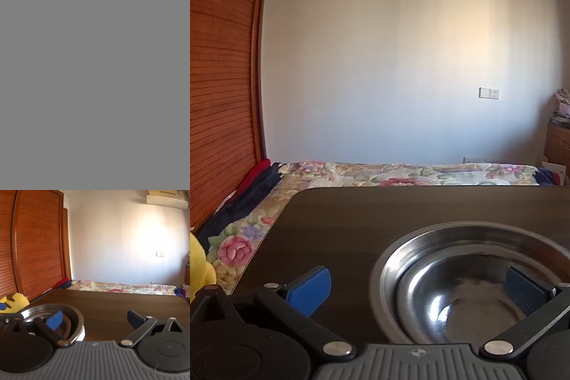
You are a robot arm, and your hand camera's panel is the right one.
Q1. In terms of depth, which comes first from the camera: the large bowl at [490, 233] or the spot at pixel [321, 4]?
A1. large bowl at [490, 233]

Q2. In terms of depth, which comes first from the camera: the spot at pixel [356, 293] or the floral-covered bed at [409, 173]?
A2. spot at pixel [356, 293]

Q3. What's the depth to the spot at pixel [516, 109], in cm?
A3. 200.5

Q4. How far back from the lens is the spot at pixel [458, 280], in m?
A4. 0.221

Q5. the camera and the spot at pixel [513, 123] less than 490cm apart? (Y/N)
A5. Y

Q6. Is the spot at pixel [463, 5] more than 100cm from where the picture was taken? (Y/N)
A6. Y

